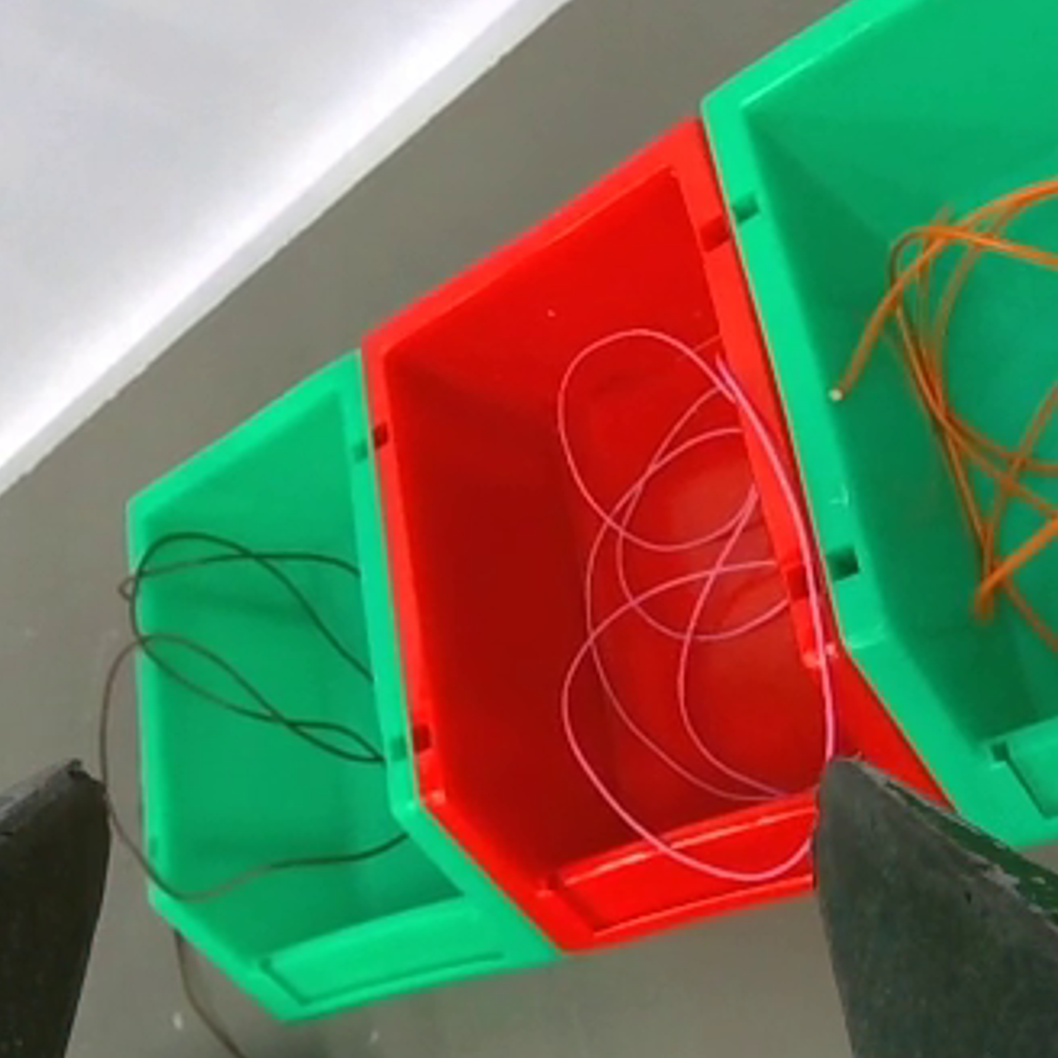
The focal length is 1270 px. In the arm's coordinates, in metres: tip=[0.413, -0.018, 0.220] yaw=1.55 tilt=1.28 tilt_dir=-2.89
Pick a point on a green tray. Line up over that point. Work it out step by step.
Green tray: at (1011, 59)
Spot straight below the gripper: (1054, 898)
Error right in the image ≈ 0.032 m, ignoring height (the point only appears left of the landing spot because of the viewpoint)
Error up in the image ≈ 0.186 m
Image right, in the arm's axes = (cos(yaw), sin(yaw)) = (cos(1.55), sin(1.55)) = (0.021, 1.000)
Image up, in the arm's axes = (-sin(yaw), cos(yaw)) = (-1.000, 0.021)
Move = error right · image right + error up · image up = 0.032 · (0.021, 1.000) + 0.186 · (-1.000, 0.021) = (-0.185, 0.036) m
Target = tip + move = (0.413, -0.018) + (-0.185, 0.036) = (0.228, 0.018) m
Distance to move = √((-0.185)² + 0.036²) = 0.188 m
Already lined up (within 0.02 m)? 0.188 ≥ 0.02, so no
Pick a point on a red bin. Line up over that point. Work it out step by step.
Red bin: at (608, 575)
Spot straight below the gripper: (1054, 898)
Error right in the image ≈ -0.121 m
Error up in the image ≈ 0.106 m
Image right, in the arm's axes = (cos(yaw), sin(yaw)) = (cos(1.55), sin(1.55)) = (0.021, 1.000)
Image up, in the arm's axes = (-sin(yaw), cos(yaw)) = (-1.000, 0.021)
Move = error right · image right + error up · image up = -0.121 · (0.021, 1.000) + 0.106 · (-1.000, 0.021) = (-0.109, -0.119) m
Target = tip + move = (0.413, -0.018) + (-0.109, -0.119) = (0.304, -0.137) m
Distance to move = √((-0.109)² + (-0.119)²) = 0.161 m
Already lined up (within 0.02 m)? 0.161 ≥ 0.02, so no
